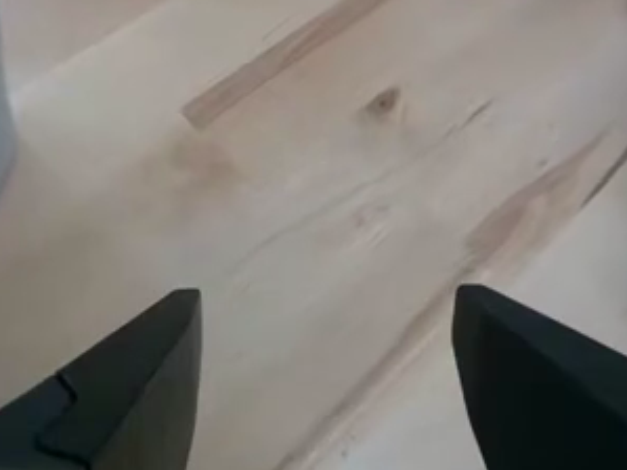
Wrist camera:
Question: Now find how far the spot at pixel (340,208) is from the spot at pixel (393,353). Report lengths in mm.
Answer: roughly 56 millimetres

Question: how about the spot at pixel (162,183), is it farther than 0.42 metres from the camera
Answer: no

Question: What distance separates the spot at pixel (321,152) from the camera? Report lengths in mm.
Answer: roughly 261 millimetres

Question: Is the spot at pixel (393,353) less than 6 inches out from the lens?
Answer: no

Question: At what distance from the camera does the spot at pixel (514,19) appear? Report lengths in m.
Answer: roughly 0.306 metres

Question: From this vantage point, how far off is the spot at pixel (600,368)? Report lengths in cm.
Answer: roughly 7.9 centimetres

